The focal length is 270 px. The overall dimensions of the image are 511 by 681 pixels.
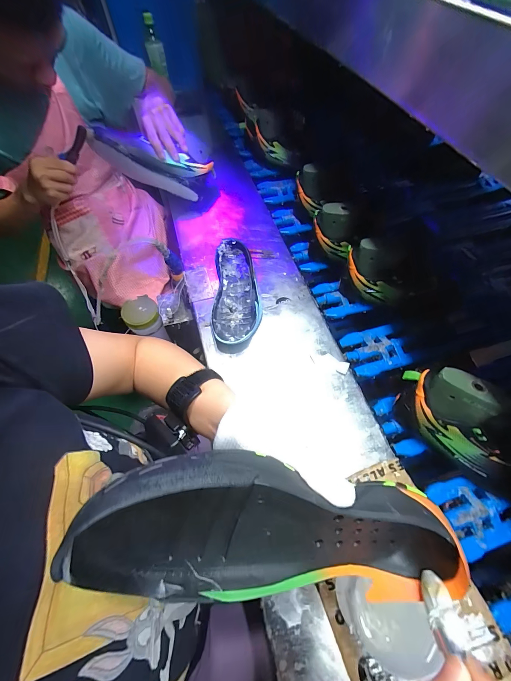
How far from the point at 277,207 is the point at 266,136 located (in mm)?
232

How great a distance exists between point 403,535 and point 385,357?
0.352 meters

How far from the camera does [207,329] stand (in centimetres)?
51.4

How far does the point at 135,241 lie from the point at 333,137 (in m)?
0.647

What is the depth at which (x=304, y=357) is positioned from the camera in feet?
1.608

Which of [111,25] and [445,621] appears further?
[111,25]

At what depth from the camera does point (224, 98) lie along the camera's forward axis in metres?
0.928

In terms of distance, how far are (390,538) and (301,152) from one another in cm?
94.0

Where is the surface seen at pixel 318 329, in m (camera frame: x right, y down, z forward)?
(0.120, -0.021, 0.516)

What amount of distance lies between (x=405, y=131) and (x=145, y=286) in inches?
32.14

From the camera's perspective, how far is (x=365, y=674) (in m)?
0.286

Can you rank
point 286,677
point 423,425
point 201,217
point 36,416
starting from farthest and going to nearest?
1. point 201,217
2. point 423,425
3. point 286,677
4. point 36,416

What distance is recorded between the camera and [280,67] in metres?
0.871

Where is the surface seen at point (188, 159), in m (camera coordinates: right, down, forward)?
(-0.151, -0.407, 0.612)

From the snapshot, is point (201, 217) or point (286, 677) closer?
point (286, 677)

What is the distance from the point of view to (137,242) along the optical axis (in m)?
0.794

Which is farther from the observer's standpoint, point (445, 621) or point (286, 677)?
point (286, 677)

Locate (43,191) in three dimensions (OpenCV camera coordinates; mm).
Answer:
(-416, -292, 533)

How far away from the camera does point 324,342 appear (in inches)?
19.71

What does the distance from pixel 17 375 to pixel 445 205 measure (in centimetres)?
102.3

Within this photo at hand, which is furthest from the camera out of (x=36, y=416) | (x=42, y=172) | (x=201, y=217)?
(x=201, y=217)

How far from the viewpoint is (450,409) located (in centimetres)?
37.2

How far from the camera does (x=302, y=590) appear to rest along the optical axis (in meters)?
0.326
